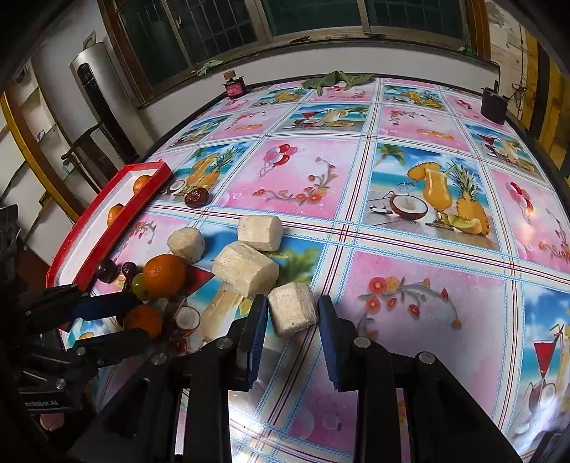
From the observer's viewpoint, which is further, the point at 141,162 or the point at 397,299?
the point at 141,162

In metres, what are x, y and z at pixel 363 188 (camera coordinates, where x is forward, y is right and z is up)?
(0.183, 0.064, 0.050)

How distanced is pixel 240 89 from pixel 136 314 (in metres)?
0.624

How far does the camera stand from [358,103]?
0.309 metres

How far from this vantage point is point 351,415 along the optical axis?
8.8cm

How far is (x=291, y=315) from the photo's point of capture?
10.6 cm

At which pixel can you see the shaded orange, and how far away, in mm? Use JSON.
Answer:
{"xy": [142, 320], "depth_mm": 122}

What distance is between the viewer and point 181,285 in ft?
0.505

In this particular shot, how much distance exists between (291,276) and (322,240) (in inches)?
1.42

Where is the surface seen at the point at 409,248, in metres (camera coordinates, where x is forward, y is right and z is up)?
(0.140, 0.084, -0.002)

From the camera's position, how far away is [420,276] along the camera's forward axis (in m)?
0.126

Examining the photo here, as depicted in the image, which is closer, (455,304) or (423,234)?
(455,304)

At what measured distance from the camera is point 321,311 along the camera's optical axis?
106mm

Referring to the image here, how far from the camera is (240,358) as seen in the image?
0.237ft

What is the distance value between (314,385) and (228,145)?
1.054 ft

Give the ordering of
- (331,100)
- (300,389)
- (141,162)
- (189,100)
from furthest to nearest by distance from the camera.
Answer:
1. (189,100)
2. (141,162)
3. (331,100)
4. (300,389)

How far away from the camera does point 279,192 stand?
0.204m

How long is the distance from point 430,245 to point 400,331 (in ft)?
0.221
